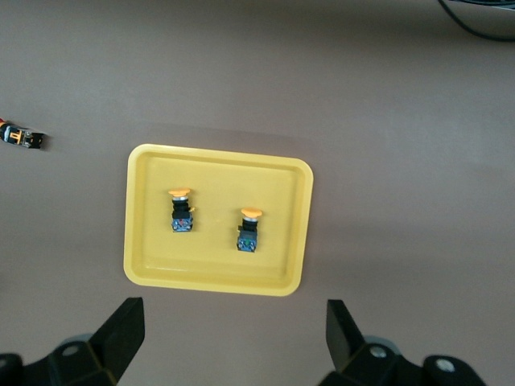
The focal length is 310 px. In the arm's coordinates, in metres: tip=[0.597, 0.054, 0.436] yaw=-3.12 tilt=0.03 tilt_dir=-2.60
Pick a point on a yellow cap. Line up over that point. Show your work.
Yellow cap: pixel (249, 212)
Going straight down, the gripper lands at: (245, 202)
Error right in the picture ≈ 0.008 m
Error up in the picture ≈ -0.016 m
Picture right, in the arm's axes = (cos(yaw), sin(yaw)) = (cos(-3.12), sin(-3.12)) = (-1.000, -0.022)
Picture up, in the arm's axes = (-sin(yaw), cos(yaw)) = (0.022, -1.000)
Move = error right × picture right + error up × picture up = 0.008 × (-1.000, -0.022) + (-0.016) × (0.022, -1.000) = (-0.008, 0.016) m
Goal = tip + move = (0.597, 0.054) + (-0.008, 0.016) = (0.589, 0.070) m
Distance to move = √((-0.008)² + 0.016²) = 0.018 m
Lined up before the move (within 0.02 m)? 0.018 < 0.02, so yes
